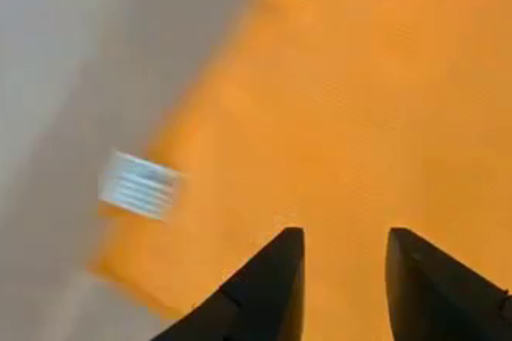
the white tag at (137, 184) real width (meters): 0.02
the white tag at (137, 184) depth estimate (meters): 0.21
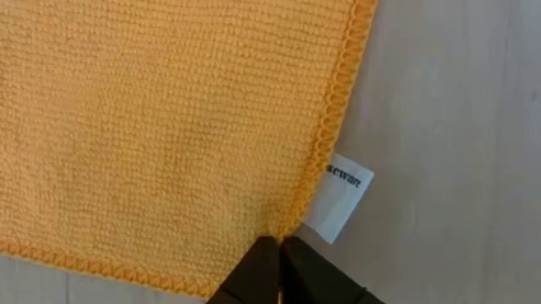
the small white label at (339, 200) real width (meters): 0.01
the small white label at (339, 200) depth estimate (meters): 0.11
